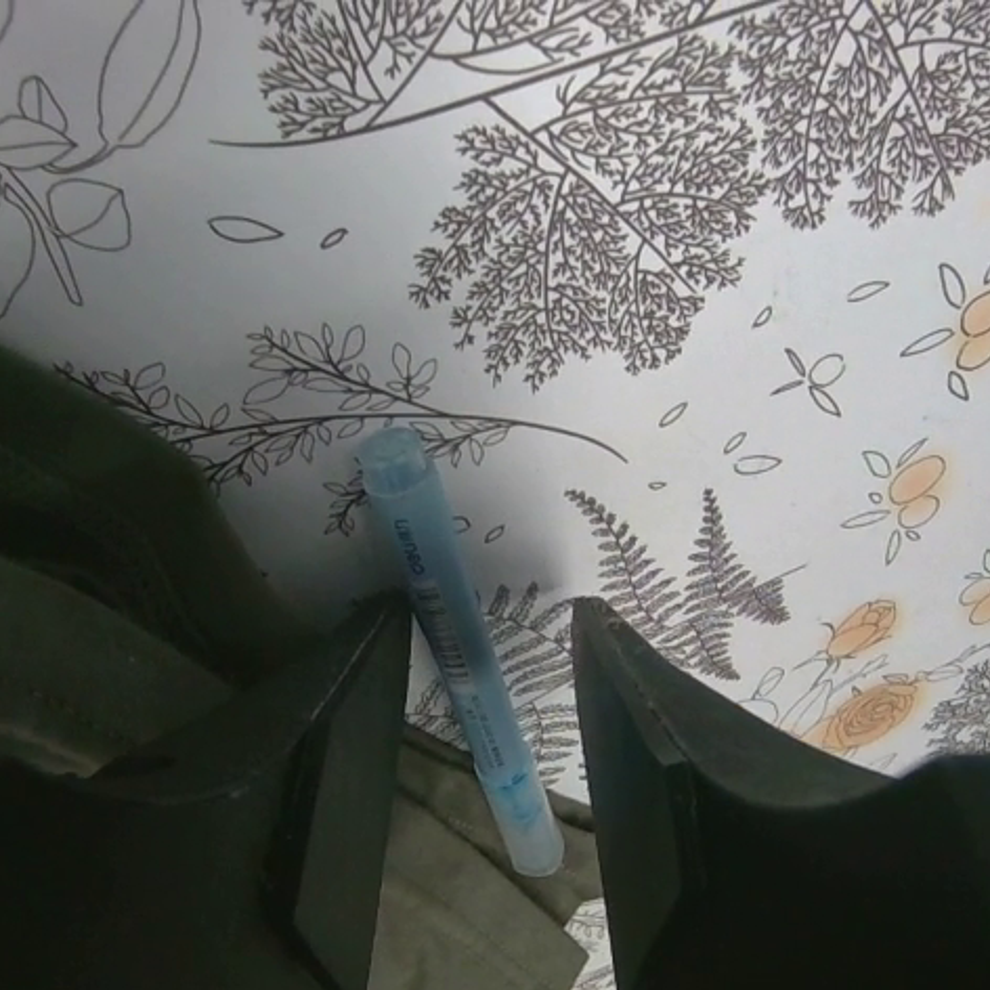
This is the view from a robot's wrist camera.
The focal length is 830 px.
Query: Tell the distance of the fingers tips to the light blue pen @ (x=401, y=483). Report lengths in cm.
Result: 3.3
